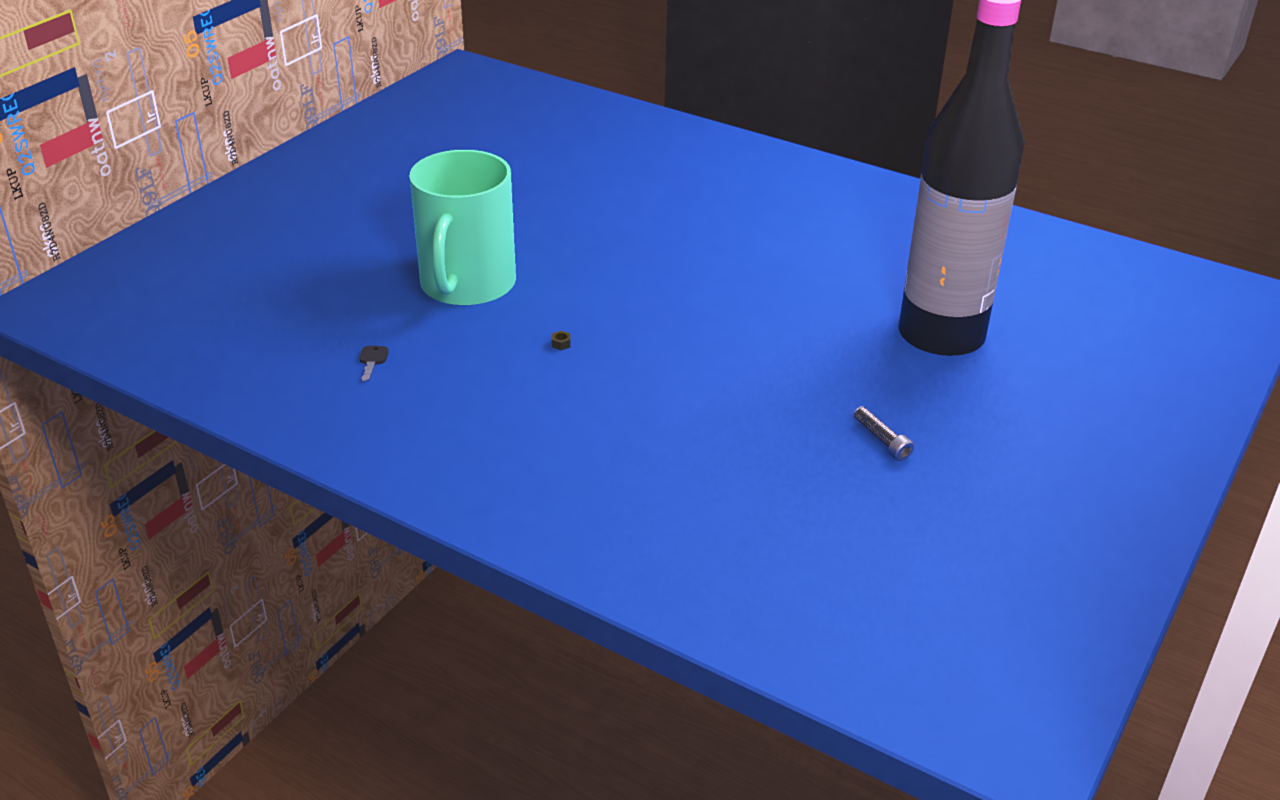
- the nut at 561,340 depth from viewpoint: 117.5 cm
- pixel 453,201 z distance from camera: 116.9 cm
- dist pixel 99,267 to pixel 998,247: 80.5 cm
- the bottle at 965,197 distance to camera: 108.8 cm
